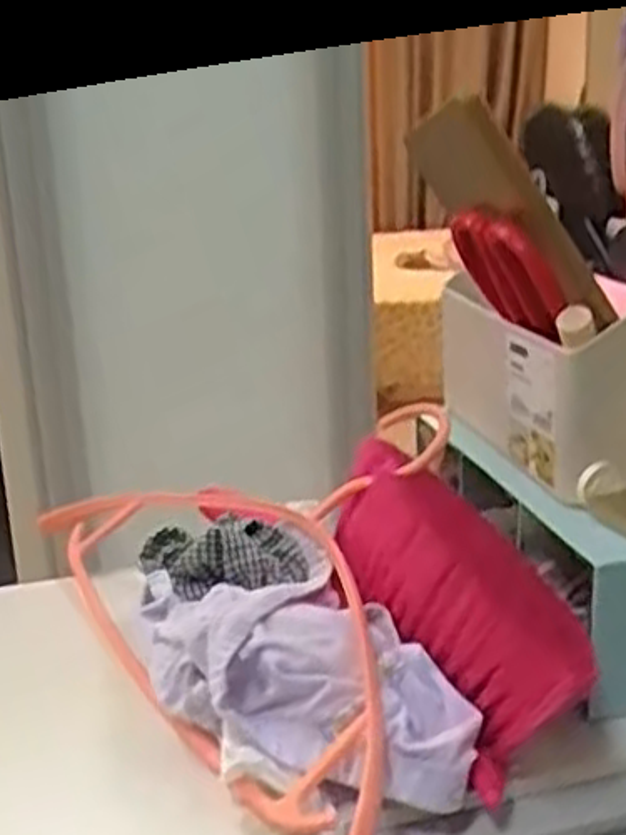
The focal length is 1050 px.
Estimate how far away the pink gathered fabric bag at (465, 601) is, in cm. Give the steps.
Edges: (372, 436), (540, 730)
Actual size ≈ 15.1 cm
Size in the image = √((540 − 372)² + (730 − 436)²) = 339 px
Distance = focal length × actual size / size in the image = 1050 × 15.1 / 339 = 46.8 cm
